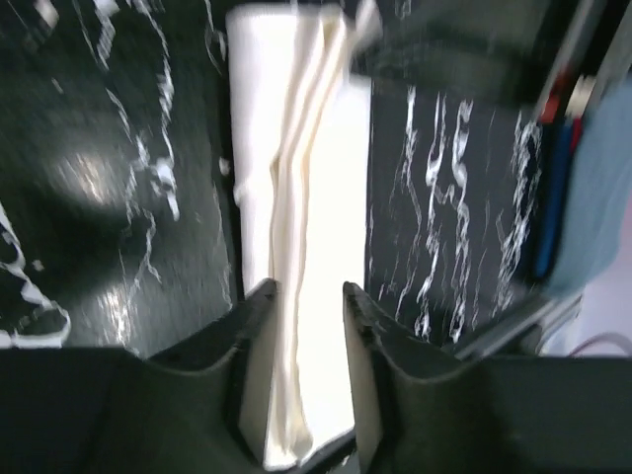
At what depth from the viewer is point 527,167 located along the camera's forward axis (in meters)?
0.444

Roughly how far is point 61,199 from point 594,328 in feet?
2.747

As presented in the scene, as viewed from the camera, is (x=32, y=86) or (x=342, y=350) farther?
(x=342, y=350)

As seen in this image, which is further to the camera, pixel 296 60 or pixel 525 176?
pixel 525 176

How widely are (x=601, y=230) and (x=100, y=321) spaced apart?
0.598m

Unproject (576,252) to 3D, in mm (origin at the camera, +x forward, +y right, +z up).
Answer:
(488, 331, -15)

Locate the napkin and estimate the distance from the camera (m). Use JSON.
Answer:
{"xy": [326, 177], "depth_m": 0.232}

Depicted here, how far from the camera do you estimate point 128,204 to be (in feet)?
0.561

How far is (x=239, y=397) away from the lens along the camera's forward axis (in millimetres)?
66

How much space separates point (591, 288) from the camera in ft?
2.269

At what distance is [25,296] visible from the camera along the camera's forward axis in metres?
0.152

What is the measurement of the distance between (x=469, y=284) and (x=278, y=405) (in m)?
0.253

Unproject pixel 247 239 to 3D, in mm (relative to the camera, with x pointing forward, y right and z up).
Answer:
(210, -38, 1)

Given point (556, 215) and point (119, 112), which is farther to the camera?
point (556, 215)

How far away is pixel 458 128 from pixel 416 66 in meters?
0.188

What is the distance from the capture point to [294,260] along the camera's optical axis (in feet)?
0.717

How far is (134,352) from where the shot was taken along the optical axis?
18.4 centimetres

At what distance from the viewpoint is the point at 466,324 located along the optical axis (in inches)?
16.23
